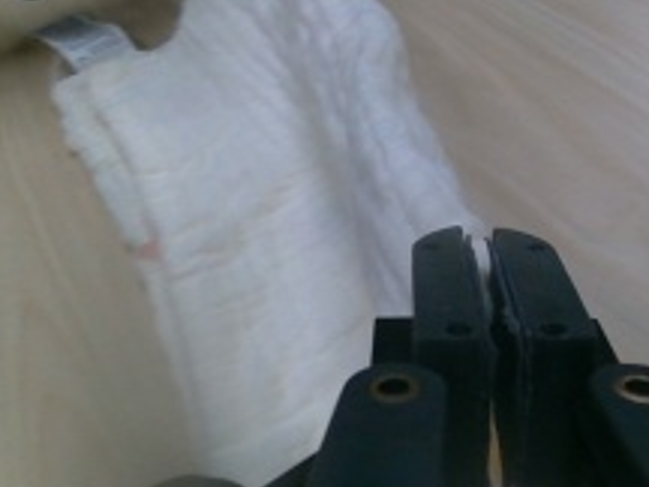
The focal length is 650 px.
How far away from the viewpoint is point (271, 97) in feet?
0.856

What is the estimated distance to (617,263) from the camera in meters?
0.186

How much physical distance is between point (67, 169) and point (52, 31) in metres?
0.130

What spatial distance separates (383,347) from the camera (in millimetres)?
85

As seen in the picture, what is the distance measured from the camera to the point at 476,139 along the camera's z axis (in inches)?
9.37

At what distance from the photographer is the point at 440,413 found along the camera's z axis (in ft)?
0.209

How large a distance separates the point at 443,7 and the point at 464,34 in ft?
0.091

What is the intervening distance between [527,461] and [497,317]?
19mm

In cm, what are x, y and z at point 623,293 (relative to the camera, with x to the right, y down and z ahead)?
(8.7, 1.4, 17.9)

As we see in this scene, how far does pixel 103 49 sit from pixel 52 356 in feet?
0.606

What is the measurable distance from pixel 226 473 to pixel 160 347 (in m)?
0.051

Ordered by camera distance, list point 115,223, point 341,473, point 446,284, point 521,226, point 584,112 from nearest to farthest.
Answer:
point 341,473 < point 446,284 < point 521,226 < point 584,112 < point 115,223

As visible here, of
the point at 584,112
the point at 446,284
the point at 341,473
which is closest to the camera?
the point at 341,473

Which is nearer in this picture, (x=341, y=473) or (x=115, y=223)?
(x=341, y=473)

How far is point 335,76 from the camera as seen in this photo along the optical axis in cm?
23.1

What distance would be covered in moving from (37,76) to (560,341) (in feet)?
1.116

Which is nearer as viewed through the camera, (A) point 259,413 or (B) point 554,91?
(A) point 259,413

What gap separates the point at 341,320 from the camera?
191 millimetres

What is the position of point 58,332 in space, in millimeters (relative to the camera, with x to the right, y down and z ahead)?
(-85, 29, 226)

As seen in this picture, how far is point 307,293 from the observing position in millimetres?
201

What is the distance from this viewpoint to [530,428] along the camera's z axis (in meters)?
0.074

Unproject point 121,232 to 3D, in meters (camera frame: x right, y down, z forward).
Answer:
(-0.072, -0.004, 0.250)

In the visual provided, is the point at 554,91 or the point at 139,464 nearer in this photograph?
the point at 139,464
